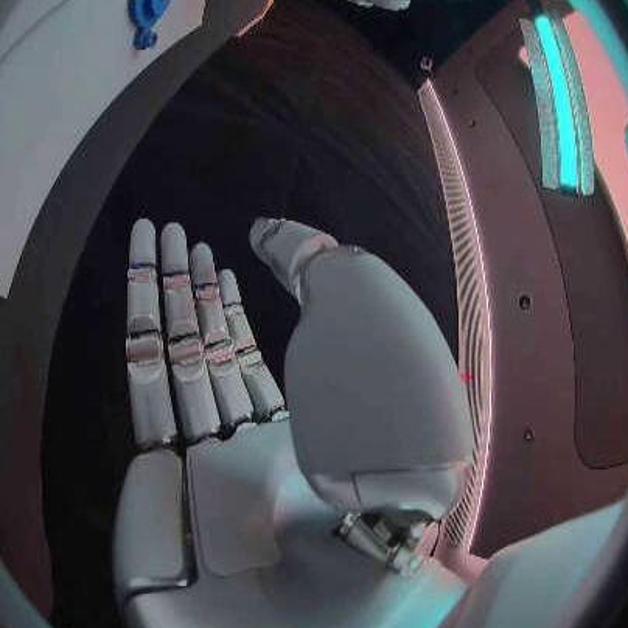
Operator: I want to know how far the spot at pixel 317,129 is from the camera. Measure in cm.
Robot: approximately 85.8 cm
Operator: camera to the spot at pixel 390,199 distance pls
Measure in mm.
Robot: approximately 1029 mm
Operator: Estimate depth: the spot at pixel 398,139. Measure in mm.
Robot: approximately 1221 mm
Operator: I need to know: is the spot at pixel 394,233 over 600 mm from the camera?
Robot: yes
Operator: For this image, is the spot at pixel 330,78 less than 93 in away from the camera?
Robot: yes
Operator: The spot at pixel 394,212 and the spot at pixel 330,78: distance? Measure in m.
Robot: approximately 0.827 m
